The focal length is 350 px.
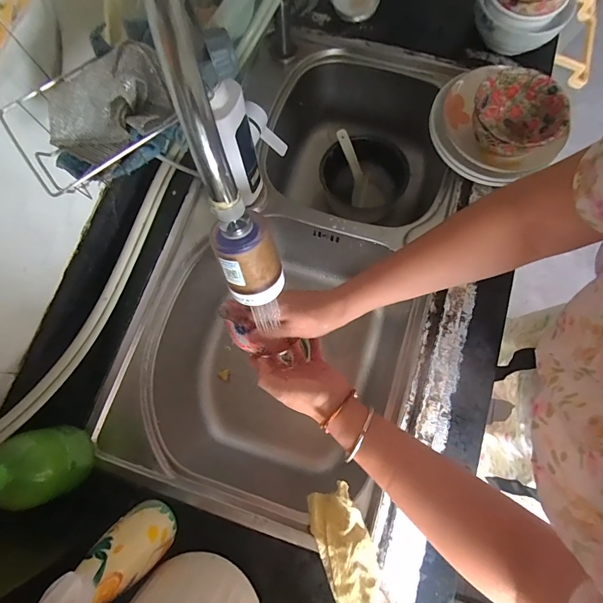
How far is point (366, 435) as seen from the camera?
0.35 meters

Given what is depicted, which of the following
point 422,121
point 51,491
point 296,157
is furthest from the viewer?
point 296,157

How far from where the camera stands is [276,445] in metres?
0.64

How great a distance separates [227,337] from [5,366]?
324 mm

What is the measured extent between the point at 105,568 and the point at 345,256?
519mm

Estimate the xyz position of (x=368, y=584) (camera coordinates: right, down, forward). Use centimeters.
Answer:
(7.8, 32.9, 41.0)

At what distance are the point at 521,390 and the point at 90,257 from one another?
624 mm

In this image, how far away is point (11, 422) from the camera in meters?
0.41

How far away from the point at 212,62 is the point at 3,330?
1.278ft

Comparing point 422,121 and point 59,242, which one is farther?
point 422,121

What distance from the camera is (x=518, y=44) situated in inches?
22.66

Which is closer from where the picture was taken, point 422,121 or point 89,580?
point 89,580

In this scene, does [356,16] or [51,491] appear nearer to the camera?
[51,491]

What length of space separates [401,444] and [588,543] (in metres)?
0.15

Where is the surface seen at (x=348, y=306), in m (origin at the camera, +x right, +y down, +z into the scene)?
(0.051, 0.005, 0.382)

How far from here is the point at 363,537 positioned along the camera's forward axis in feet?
1.40

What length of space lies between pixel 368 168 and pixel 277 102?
0.700 ft

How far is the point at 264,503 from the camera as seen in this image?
0.46m

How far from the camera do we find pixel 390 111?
2.303ft

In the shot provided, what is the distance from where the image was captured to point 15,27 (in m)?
0.34

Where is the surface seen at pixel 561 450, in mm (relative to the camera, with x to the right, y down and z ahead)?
(206, 118, 279)

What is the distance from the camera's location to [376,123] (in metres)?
0.73

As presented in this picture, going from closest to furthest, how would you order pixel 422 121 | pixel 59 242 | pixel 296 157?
1. pixel 59 242
2. pixel 422 121
3. pixel 296 157
